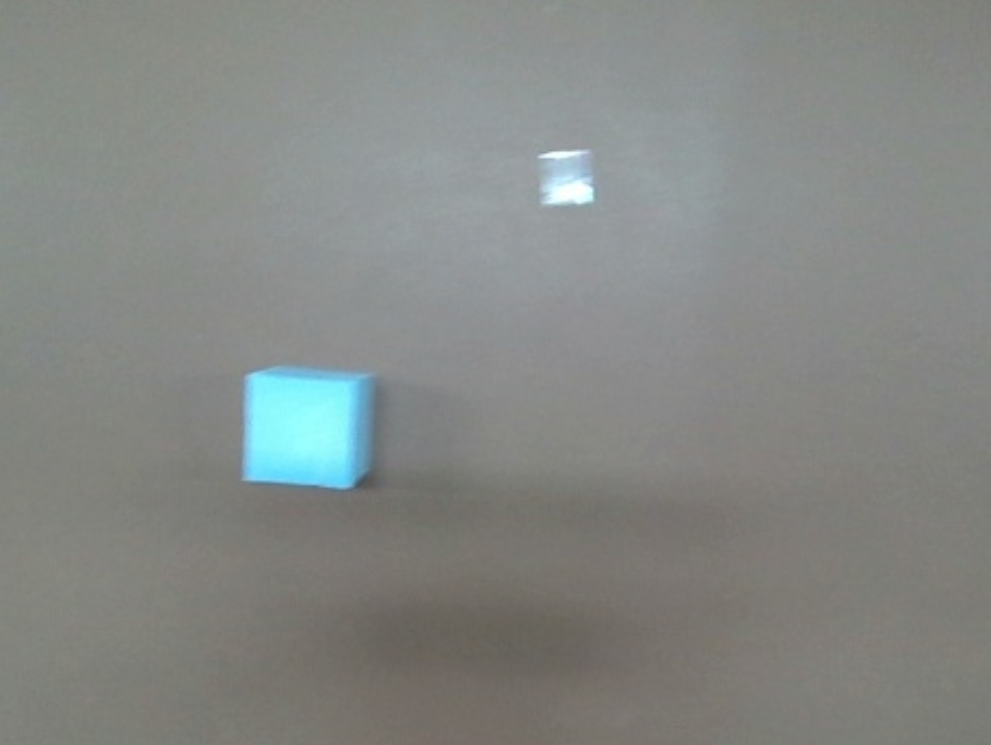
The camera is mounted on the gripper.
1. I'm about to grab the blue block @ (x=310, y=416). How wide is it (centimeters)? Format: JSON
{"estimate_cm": 7.2}
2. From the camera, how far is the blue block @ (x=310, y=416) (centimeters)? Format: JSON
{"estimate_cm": 47.2}
